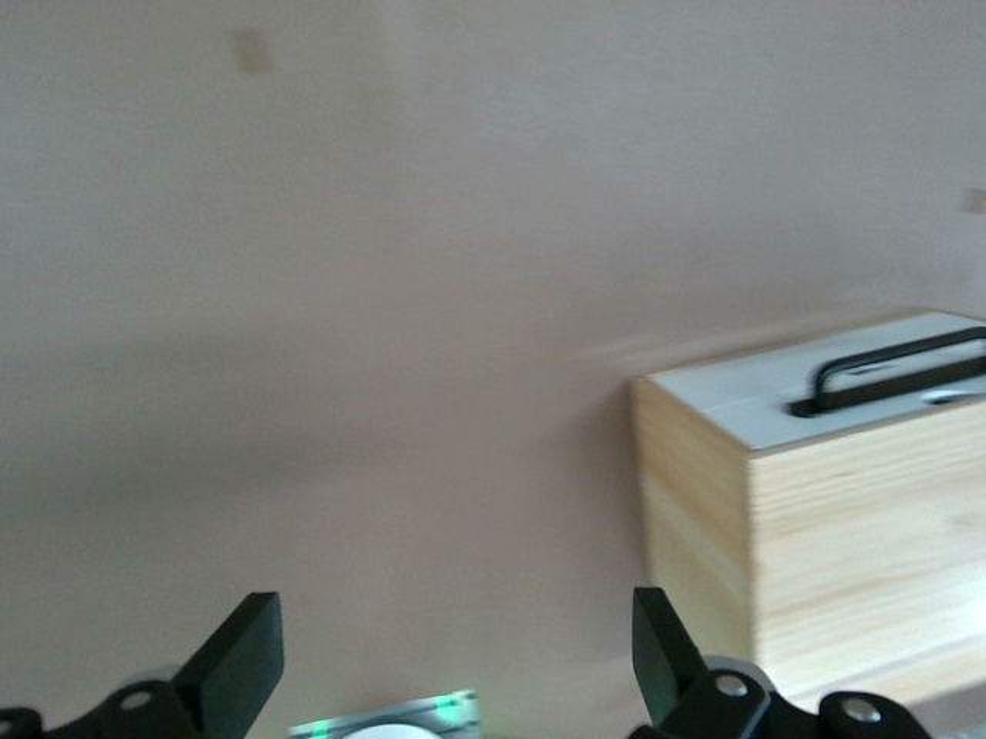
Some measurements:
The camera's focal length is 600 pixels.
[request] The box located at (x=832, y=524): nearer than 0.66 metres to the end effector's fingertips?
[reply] Yep.
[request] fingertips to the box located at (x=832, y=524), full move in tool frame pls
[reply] Right 0.245 metres / down 0.064 metres / forward 0.247 metres.
